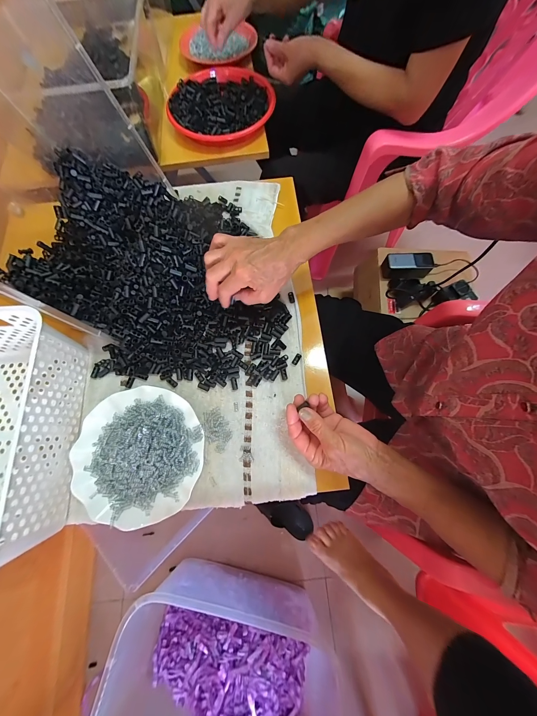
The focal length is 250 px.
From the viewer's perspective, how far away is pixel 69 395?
0.364 meters

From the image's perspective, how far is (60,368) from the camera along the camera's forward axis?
0.349 metres

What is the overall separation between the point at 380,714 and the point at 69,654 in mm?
840

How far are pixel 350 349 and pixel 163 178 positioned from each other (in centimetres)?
45.2

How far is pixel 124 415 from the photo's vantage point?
1.200ft

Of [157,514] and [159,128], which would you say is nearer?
[157,514]

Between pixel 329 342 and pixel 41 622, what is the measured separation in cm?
91.0

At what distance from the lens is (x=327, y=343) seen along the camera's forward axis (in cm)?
49.7

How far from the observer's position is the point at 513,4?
552 millimetres

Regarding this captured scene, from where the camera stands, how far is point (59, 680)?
0.588 metres

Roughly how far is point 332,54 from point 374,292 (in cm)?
52.9

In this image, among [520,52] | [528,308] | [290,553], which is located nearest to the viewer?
[528,308]

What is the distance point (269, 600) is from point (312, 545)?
0.773 ft

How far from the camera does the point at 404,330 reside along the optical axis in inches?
18.50

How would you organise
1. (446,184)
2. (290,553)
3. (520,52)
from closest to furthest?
(446,184), (520,52), (290,553)

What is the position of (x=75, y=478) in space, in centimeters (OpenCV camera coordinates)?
(-26.9, 16.7, 34.5)

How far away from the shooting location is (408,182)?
1.063 feet

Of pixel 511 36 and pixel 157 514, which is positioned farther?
pixel 511 36

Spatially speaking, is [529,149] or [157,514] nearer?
[529,149]

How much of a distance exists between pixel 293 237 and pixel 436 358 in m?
0.322

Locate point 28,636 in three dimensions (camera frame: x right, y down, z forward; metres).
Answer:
(-0.524, 0.608, 0.541)

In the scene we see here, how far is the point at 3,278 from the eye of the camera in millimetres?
345

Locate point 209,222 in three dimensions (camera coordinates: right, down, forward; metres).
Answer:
(-0.107, -0.246, 0.450)
